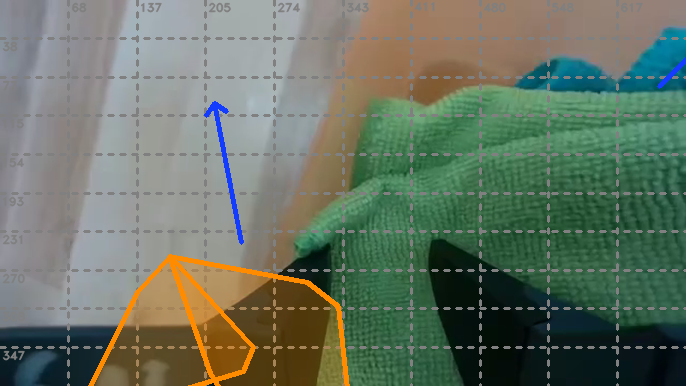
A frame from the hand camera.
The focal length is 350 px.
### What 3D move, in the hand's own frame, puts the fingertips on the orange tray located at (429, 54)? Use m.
0.024m right / 0.062m up / 0.059m forward.

